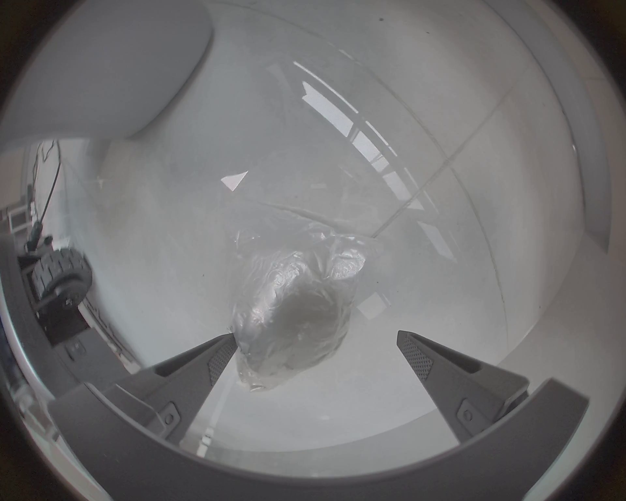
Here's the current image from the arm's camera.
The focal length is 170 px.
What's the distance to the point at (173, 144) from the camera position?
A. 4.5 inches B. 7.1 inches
A. 4.5 inches
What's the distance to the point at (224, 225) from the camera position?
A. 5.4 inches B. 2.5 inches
A. 5.4 inches
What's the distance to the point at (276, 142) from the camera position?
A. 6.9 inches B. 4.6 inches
B. 4.6 inches
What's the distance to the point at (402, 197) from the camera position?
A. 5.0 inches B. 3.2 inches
A. 5.0 inches
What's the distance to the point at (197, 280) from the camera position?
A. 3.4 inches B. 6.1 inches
B. 6.1 inches
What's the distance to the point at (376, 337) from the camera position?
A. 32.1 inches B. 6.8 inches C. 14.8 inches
B. 6.8 inches
